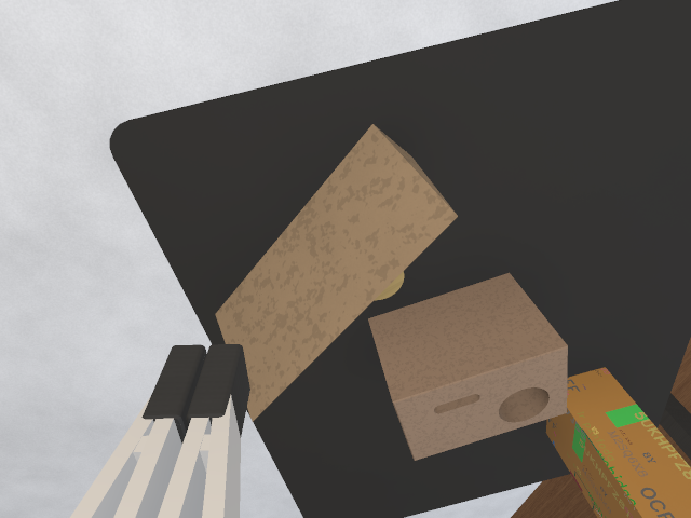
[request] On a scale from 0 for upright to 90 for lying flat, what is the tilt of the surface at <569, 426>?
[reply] 0 deg
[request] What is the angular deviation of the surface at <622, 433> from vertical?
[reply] 0 deg
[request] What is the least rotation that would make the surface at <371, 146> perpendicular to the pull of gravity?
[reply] 67 deg
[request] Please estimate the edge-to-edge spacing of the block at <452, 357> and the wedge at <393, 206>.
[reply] 1.7 inches
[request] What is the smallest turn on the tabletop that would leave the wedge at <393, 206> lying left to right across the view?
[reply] 50 deg
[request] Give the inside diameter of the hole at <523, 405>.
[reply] 1.0 inches
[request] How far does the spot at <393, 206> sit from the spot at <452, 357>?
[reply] 3.1 inches
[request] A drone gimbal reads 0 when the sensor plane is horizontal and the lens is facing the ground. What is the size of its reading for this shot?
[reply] 35 deg
